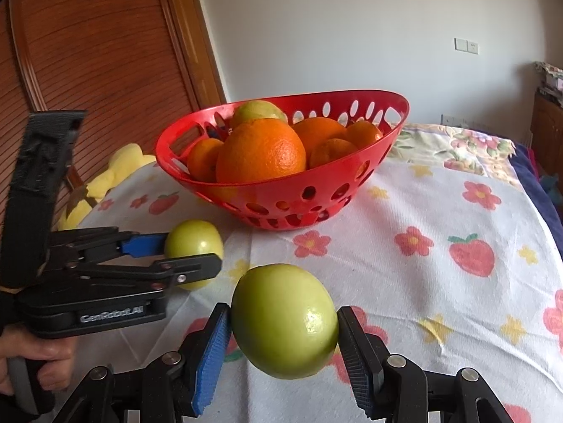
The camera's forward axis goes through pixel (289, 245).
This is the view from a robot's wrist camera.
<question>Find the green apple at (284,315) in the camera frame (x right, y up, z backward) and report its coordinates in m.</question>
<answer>(0.000, -0.028, -0.097)</answer>
